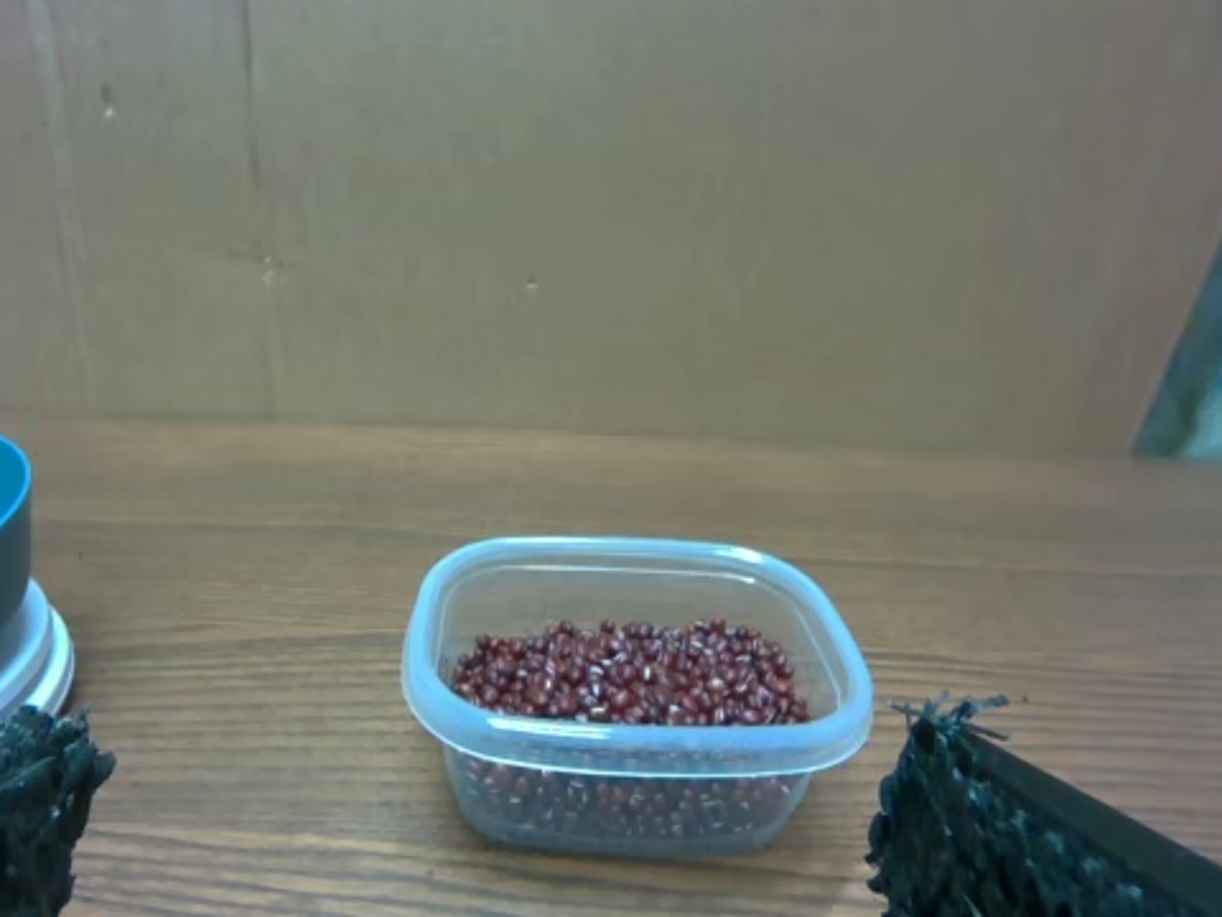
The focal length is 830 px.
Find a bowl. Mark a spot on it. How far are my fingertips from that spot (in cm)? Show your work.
Where the fingertips would meet: at (498, 758), depth ~ 9.5 cm
Bowl: at (576, 788), depth ~ 26.6 cm
Forward = object depth - fingertip depth = 26.6 - 9.5 = 17.1 cm
Right of the fingertips ~ 2.5 cm
Down from the fingertips ~ 7.3 cm
Distance = sqrt(forward**2 + right**2 + down**2) = sqrt(17.1**2 + 2.5**2 + 7.3**2) = 18.8 cm
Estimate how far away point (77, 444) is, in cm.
58.9
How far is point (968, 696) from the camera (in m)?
0.38
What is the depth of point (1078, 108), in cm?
53.4
